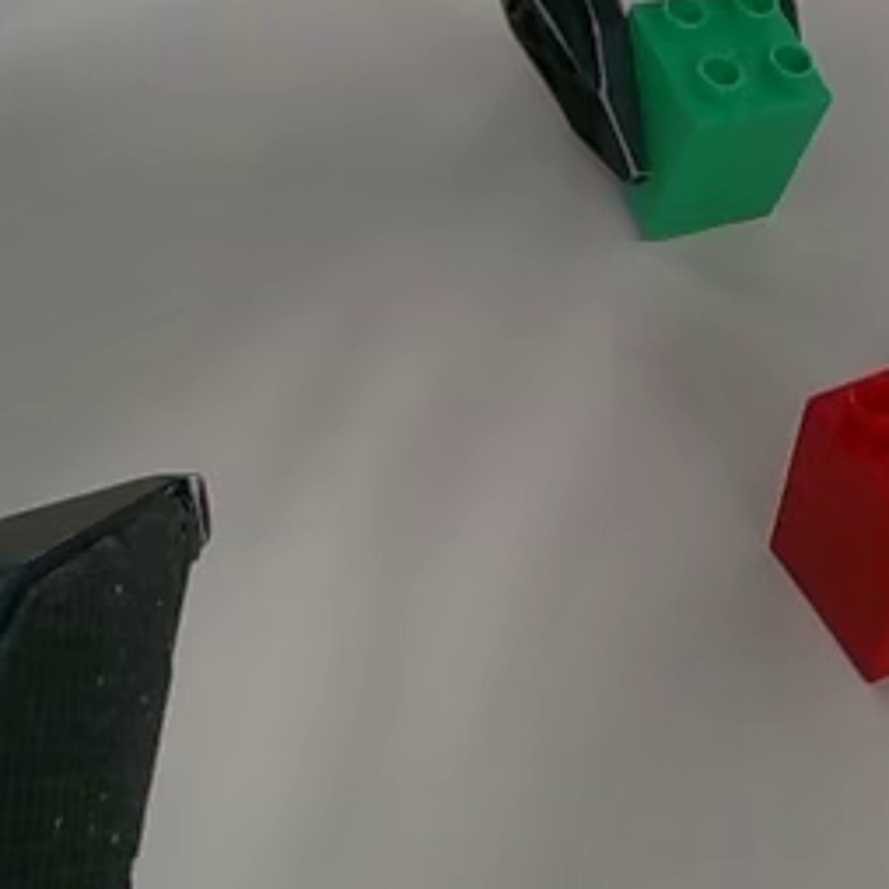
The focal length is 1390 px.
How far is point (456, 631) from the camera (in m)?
0.23
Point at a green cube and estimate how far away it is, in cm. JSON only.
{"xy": [736, 96], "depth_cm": 26.5}
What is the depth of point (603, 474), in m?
0.25
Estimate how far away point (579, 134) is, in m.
0.28
